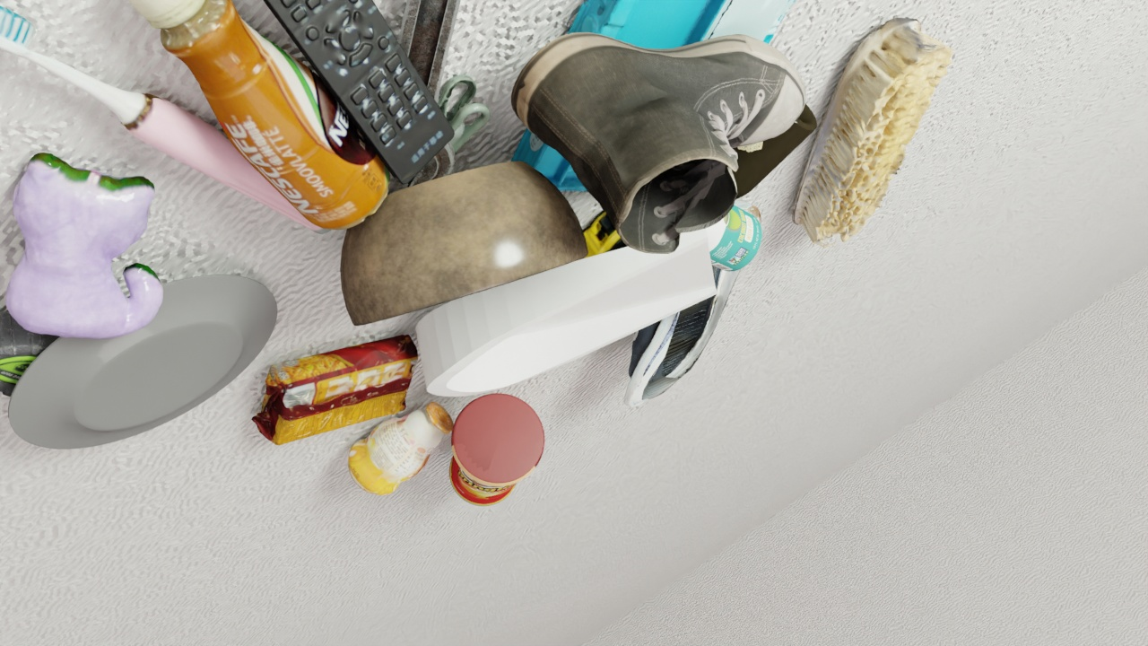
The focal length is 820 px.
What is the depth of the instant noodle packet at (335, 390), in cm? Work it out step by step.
Edge pixels: (253, 417), (412, 374)
True size parallel to the image plane ≈ 14.1 cm
Apparent size = √((412 − 253)² + (417 − 374)²) = 165 px
Depth = focal length × true size / apparent size = 820 × 14.1 / 165 = 70.1 cm
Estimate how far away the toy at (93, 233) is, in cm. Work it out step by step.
Edge pixels: (53, 154), (53, 335)
True size parallel to the image plane ≈ 9.9 cm
Apparent size = 335 − 154 = 181 px
Depth = focal length × true size / apparent size = 820 × 9.9 / 181 = 44.9 cm
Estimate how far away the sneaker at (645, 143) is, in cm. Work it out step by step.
Edge pixels: (561, 37), (719, 221)
True size parallel to the image plane ≈ 15.6 cm
Apparent size = √((719 − 561)² + (221 − 37)²) = 243 px
Depth = focal length × true size / apparent size = 820 × 15.6 / 243 = 52.6 cm
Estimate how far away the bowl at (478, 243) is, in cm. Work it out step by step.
Edge pixels: (339, 271), (567, 201)
True size parallel to the image plane ≈ 15.7 cm
Apparent size = √((567 − 339)² + (271 − 201)²) = 239 px
Depth = focal length × true size / apparent size = 820 × 15.7 / 239 = 53.9 cm
